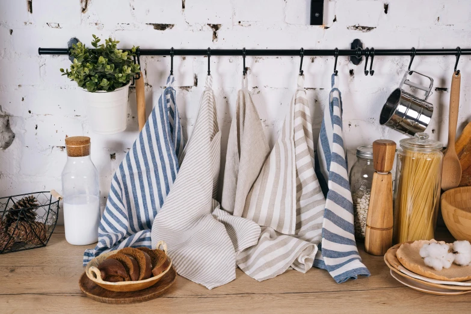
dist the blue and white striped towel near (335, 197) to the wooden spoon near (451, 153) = 37 centimetres.
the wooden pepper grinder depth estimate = 165 centimetres.
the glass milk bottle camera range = 176 centimetres.
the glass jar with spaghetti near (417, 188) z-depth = 167 centimetres.
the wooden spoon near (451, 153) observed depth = 183 centimetres.
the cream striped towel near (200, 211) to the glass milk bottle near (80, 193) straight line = 31 centimetres.
